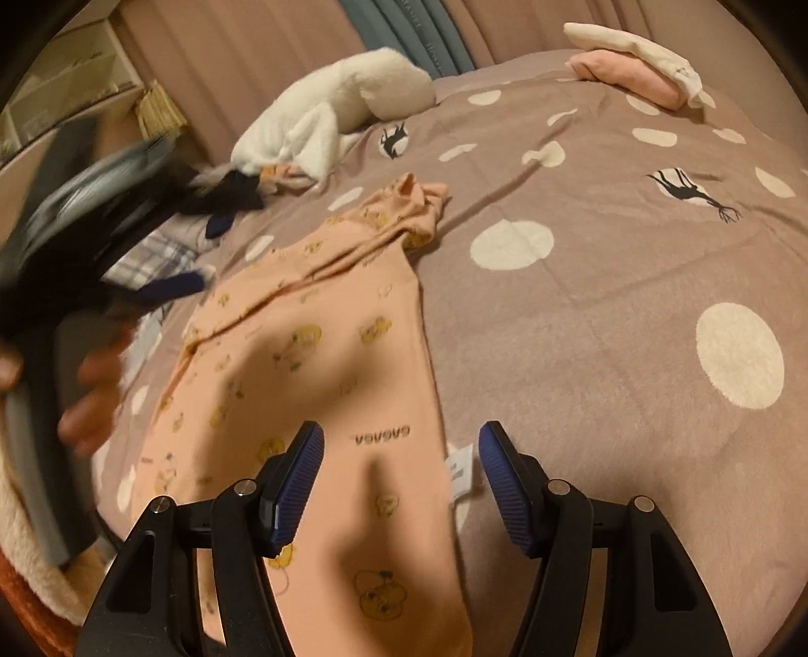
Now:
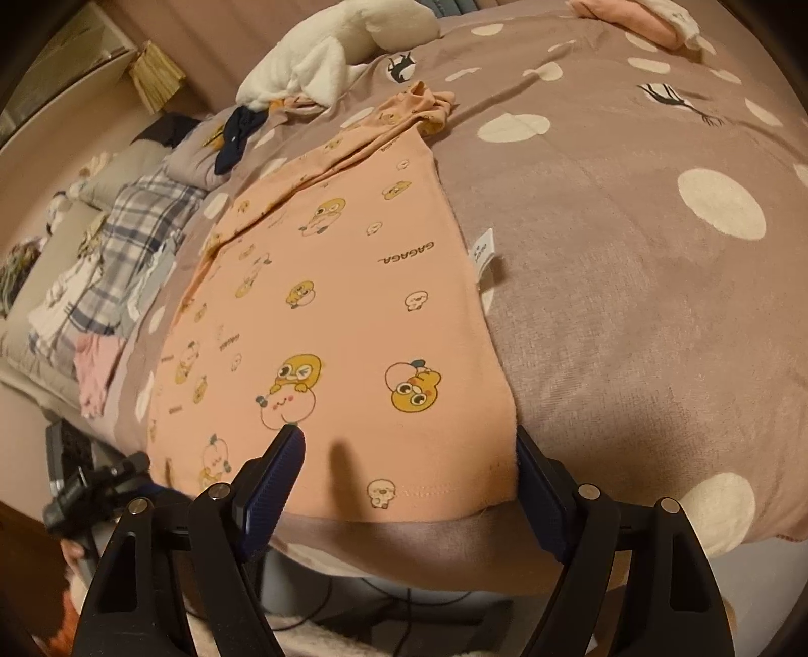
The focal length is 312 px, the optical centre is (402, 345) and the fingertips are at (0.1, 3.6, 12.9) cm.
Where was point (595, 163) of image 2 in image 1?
[603, 312]
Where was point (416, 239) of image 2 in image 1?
[391, 417]
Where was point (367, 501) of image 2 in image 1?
out of view
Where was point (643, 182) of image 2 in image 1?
[656, 337]
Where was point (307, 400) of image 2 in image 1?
[280, 578]
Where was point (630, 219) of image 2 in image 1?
[637, 401]
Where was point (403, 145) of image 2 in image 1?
[386, 263]
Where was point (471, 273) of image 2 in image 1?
[445, 489]
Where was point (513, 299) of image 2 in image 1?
[488, 521]
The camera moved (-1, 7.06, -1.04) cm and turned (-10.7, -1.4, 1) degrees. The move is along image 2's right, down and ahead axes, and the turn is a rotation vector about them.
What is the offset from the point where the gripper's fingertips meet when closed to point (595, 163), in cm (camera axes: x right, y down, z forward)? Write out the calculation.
In image 1: (603, 312)
Lens distortion: too large to triangulate
Depth by eye ≈ 14.9 cm
Right of the camera ≈ 12.6 cm
Down from the camera ≈ -11.9 cm
From the fingertips = (right, down, depth) - fingertips = (12.6, -11.9, 14.9) - (0.1, 3.6, 12.9) = (12.5, -15.5, 2.0) cm
Between the fingers? no
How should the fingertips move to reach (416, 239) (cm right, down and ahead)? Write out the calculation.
In image 1: (391, 417)
Lens distortion: small
Without the rotation = (391, 417) rotated by (10.7, 1.4, -1) degrees = (400, 358)
Parallax in y = 358 - 239 = 119 px
Pixels from centre = 358 - 345 = 13 px
Depth = (focal length × move down - pixels from centre × move ahead) / parallax = (312 × 7.06 - 13 × (-1.04)) / 119 = (2202.72 - (-13.52)) / 119 = 2216.24 / 119 = 18.6 cm
Right of the camera ≈ 0.9 cm
Down from the camera ≈ -6.6 cm
From the fingertips = (right, down, depth) - fingertips = (0.9, -6.6, 18.6) - (0.1, 3.6, 12.9) = (0.8, -10.2, 5.7) cm
Between the fingers? no
